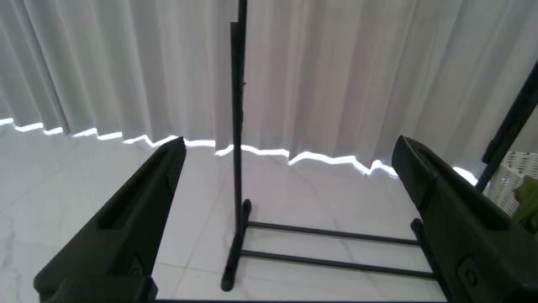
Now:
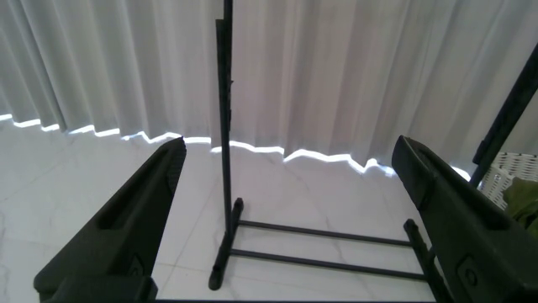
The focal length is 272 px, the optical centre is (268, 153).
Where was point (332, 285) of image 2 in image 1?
[344, 285]
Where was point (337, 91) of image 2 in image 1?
[342, 93]
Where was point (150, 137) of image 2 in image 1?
[153, 141]
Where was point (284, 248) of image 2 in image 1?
[294, 249]
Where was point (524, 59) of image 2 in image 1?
[525, 60]
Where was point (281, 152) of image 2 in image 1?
[285, 155]
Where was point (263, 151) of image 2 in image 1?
[268, 153]
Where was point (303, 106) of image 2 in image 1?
[308, 108]
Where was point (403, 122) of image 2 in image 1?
[409, 124]
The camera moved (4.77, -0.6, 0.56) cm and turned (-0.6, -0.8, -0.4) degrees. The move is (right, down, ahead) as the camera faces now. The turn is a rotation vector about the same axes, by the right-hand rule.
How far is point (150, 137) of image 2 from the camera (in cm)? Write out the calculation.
Match in image 1: (153, 141)
Lens distortion: small
Without the rotation = (153, 141) rotated by (0.6, 0.8, 0.4) degrees = (157, 137)
Shift in x = 157 - 150 = 7 px, too small to triangulate
Estimated depth ≈ 155.5 cm
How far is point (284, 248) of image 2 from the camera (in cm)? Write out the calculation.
Match in image 1: (294, 249)
Lens distortion: small
Without the rotation = (294, 249) rotated by (0.6, 0.8, 0.4) degrees = (297, 246)
Shift in x = 297 - 284 = 13 px
Pixels from centre = 297 - 268 = 29 px
Depth = (focal length × move right - pixels from centre × move ahead) / shift = (272 × 4.77 - 29 × 0.56) / 13 = (1297.44 - 16.24) / 13 = 1281.2 / 13 = 98.6 cm
